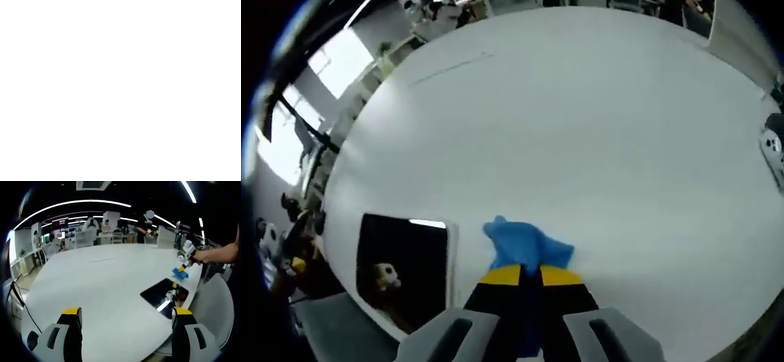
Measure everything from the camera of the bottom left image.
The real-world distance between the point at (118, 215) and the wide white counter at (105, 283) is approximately 524.2 cm.
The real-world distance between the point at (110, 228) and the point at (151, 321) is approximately 498.3 cm.
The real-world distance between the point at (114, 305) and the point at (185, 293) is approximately 33.0 cm.
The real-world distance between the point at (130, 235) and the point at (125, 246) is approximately 321.4 cm.
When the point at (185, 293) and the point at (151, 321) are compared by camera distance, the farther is the point at (185, 293).
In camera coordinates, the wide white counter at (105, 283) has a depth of 34.7 cm.
